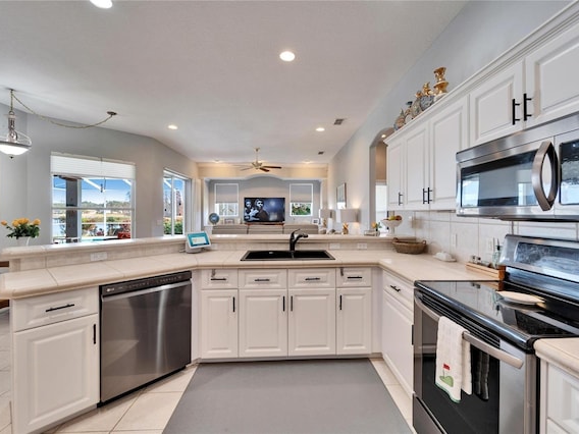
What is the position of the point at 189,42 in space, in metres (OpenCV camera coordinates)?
(-0.94, -1.65, 2.52)

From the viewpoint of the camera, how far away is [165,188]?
7.07 meters

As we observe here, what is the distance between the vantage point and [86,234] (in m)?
5.20

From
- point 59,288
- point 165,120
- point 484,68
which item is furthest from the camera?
point 165,120

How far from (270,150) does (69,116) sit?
3.99m

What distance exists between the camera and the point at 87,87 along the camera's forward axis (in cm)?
348

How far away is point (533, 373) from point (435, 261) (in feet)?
4.79

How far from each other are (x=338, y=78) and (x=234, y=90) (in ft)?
4.46

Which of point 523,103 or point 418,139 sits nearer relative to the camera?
point 523,103

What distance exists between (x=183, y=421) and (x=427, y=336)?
163 centimetres

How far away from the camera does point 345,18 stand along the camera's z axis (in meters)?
2.14

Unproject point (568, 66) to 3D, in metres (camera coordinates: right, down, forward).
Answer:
(1.08, -0.59, 0.97)

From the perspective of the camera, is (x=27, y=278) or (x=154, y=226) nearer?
(x=27, y=278)

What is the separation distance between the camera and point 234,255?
105 inches

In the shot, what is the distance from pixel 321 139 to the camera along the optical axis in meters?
5.85

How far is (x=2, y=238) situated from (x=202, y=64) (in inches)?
153

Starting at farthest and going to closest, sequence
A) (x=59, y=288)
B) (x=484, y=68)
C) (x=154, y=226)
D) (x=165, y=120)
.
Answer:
(x=154, y=226) > (x=165, y=120) > (x=59, y=288) > (x=484, y=68)

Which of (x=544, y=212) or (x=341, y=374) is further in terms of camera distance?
(x=341, y=374)

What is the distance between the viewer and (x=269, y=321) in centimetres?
230

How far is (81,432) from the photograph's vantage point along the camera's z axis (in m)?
1.68

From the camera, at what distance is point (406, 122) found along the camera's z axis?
93.1 inches

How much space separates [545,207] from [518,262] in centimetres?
57

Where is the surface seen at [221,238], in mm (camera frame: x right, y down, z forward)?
(-751, 244, 2978)
